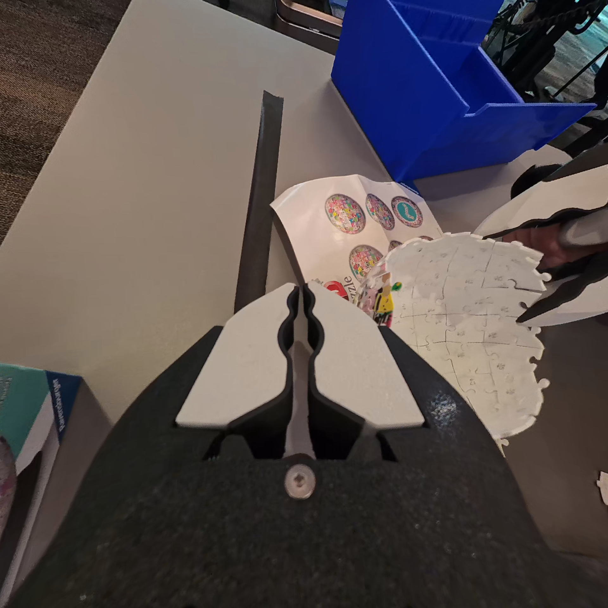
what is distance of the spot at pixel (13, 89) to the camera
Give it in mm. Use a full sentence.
The spot at pixel (13, 89) has a depth from the camera of 909 millimetres.

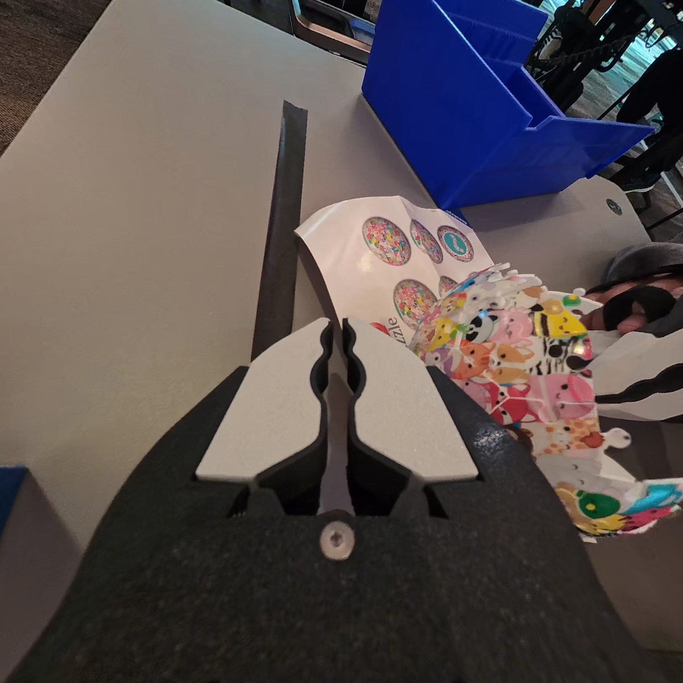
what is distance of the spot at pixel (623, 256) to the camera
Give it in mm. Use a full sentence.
The spot at pixel (623, 256) has a depth from the camera of 342 millimetres.

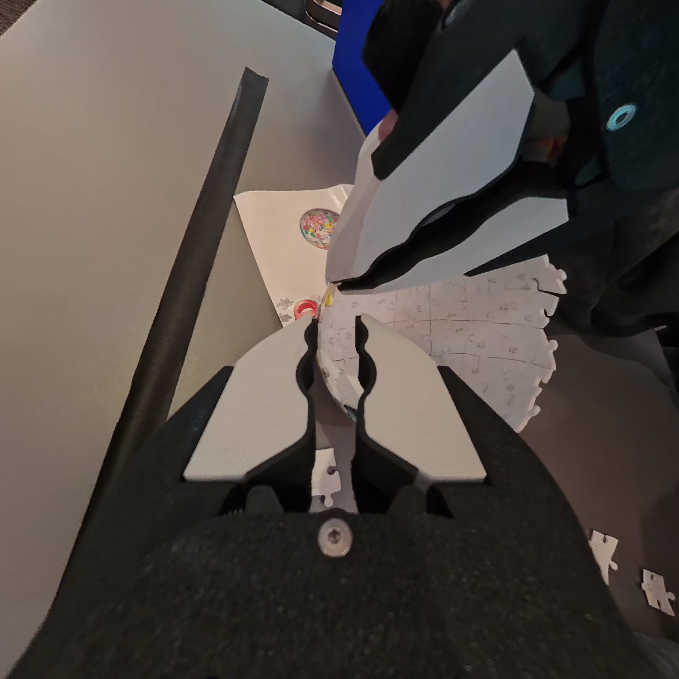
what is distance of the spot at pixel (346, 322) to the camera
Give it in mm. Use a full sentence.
The spot at pixel (346, 322) has a depth from the camera of 198 millimetres.

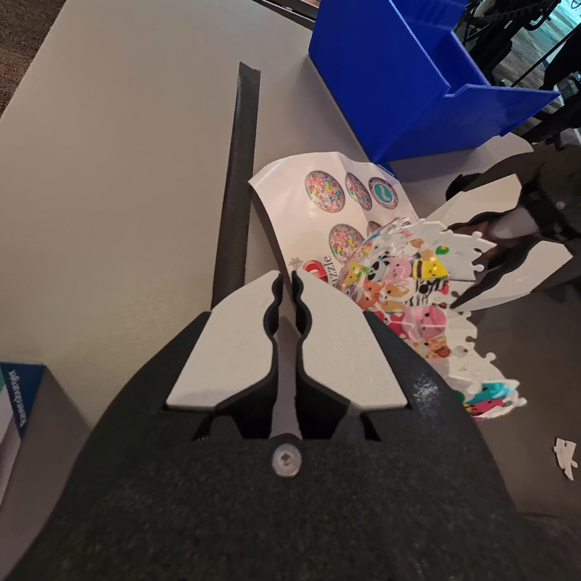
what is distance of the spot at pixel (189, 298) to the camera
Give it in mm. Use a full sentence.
The spot at pixel (189, 298) has a depth from the camera of 181 millimetres.

